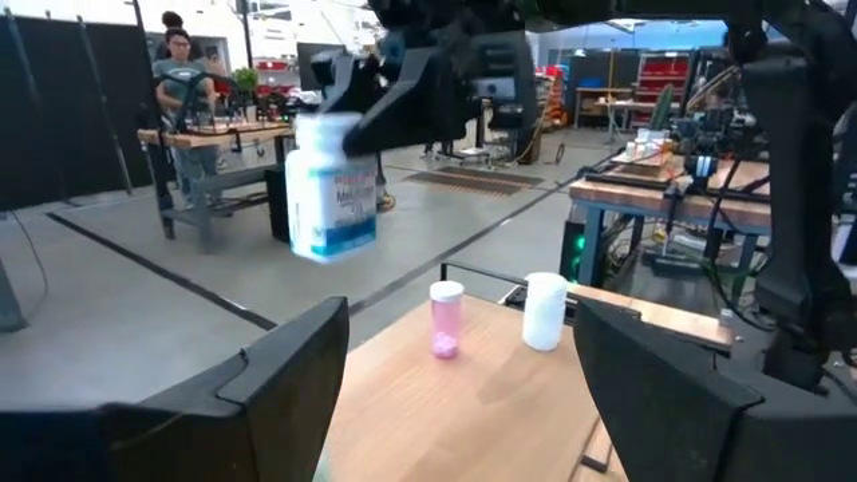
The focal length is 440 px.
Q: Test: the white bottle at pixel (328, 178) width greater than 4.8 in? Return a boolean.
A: False
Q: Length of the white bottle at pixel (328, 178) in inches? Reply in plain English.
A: Around 3.5 in, longest side.
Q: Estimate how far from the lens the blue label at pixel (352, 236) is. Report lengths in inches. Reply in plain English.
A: I'd say 11.0 in.
